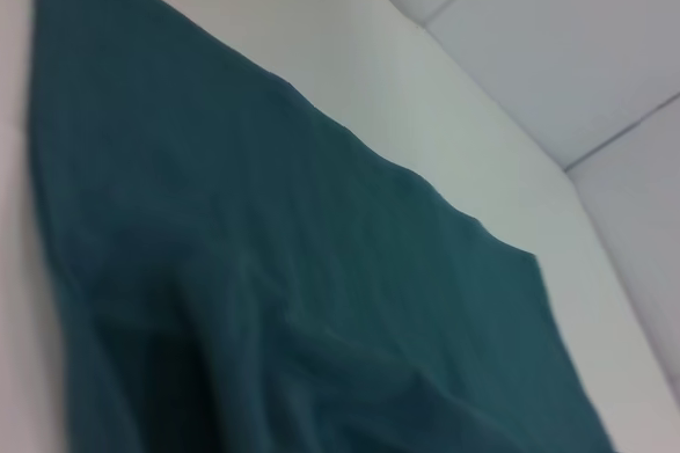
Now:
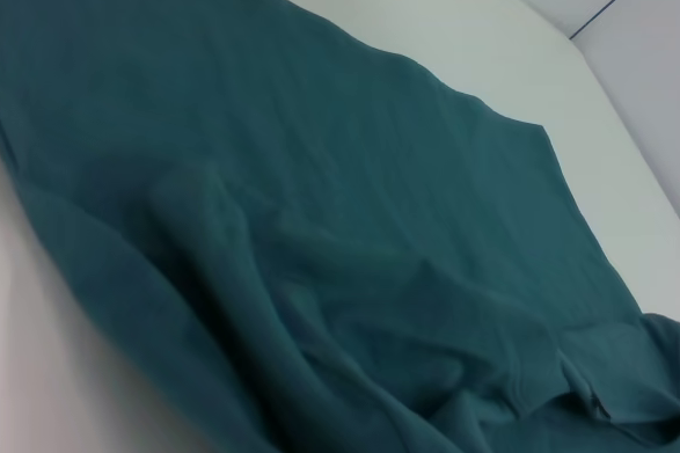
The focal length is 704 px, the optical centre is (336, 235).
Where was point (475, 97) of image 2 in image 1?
[474, 219]
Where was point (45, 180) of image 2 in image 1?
[79, 249]
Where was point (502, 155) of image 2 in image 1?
[494, 276]
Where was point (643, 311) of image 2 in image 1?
[617, 449]
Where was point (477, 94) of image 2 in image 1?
[476, 215]
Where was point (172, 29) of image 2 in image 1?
[208, 122]
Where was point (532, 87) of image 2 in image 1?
[526, 214]
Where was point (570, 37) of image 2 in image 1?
[565, 170]
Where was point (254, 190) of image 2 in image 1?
[265, 282]
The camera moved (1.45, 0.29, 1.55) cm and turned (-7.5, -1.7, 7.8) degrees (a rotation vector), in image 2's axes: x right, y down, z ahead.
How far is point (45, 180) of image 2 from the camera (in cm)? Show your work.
In image 1: (79, 249)
Lens distortion: small
Without the rotation = (79, 249) rotated by (7.5, 1.7, -7.8) degrees = (100, 190)
Disparity in x = 100 - 45 = 55 px
Pixels from centre = 100 - 336 = -236 px
Depth = (focal length × move right - pixels from centre × move ahead) / disparity = (704 × 1.45 - (-236) × 1.55) / 55 = (1020.8 - (-365.8)) / 55 = 1386.6 / 55 = 25.2 cm
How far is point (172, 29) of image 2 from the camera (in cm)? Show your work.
In image 1: (208, 122)
Lens distortion: small
Without the rotation = (208, 122) rotated by (7.5, 1.7, -7.8) degrees = (205, 44)
Disparity in x = 205 - 172 = 33 px
Pixels from centre = 205 - 336 = -131 px
Depth = (focal length × move right - pixels from centre × move ahead) / disparity = (704 × 1.45 - (-131) × 1.55) / 33 = (1020.8 - (-203.05)) / 33 = 1223.85 / 33 = 37.1 cm
